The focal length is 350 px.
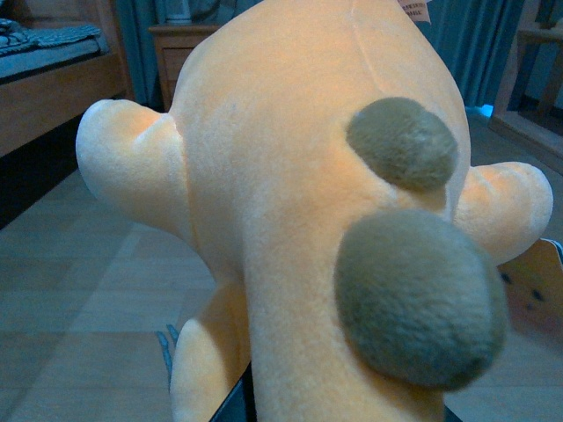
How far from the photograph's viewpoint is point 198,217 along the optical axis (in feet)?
0.37

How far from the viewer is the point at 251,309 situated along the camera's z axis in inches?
2.64

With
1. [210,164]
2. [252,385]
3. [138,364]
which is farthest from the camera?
[138,364]

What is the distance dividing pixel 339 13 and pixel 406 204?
0.07 meters

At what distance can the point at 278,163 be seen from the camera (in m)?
0.07

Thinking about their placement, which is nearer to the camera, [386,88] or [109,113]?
[386,88]

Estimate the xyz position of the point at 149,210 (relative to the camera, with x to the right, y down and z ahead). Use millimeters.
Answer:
(-45, -1, 120)

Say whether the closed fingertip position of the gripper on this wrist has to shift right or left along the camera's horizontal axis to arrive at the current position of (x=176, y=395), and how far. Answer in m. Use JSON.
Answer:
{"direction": "left", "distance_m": 0.042}

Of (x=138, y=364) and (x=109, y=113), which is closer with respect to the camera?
(x=109, y=113)

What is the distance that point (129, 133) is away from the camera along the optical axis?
0.382 feet

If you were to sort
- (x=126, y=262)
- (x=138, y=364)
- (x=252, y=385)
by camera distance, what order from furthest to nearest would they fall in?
(x=126, y=262) → (x=138, y=364) → (x=252, y=385)

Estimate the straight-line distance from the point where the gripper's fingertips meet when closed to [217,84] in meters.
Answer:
0.07

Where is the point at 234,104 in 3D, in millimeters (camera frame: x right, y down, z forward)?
(-12, -29, 92)

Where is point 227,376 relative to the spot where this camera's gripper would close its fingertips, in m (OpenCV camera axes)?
(-0.025, 0.029, 0.010)

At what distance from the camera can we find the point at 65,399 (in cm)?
60.3

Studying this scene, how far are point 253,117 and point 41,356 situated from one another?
31.60 inches

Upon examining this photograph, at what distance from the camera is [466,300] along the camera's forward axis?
42mm

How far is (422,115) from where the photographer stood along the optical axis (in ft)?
0.19

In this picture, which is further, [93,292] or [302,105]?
[93,292]

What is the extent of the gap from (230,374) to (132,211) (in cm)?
6.5

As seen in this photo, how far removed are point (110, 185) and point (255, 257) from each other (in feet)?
0.24

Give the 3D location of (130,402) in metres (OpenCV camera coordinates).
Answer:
(-0.262, 0.326, 0.602)

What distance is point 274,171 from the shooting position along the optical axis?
71mm

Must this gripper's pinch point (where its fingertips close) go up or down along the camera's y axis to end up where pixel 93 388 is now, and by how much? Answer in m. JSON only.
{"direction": "down", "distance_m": 0.289}

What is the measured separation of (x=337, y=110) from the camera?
0.234 feet

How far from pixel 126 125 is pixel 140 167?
0.059 ft

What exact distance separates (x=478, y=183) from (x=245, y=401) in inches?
4.39
